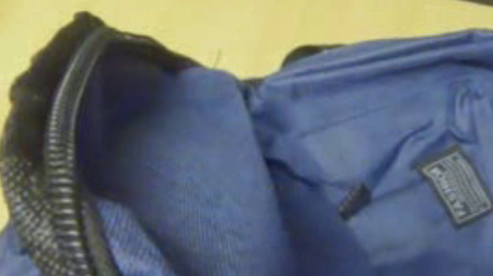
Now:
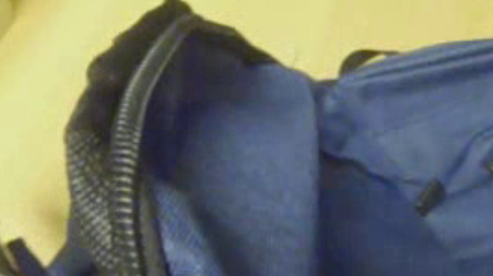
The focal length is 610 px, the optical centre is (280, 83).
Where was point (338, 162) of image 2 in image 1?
[270, 162]
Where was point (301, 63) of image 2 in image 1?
[223, 65]
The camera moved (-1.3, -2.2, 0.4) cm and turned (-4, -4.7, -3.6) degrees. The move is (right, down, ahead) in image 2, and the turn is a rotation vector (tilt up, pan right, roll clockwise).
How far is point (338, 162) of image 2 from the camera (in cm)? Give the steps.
Same point in image 1: (270, 162)
Lens distortion: too large to triangulate
Estimated depth ≈ 33.6 cm
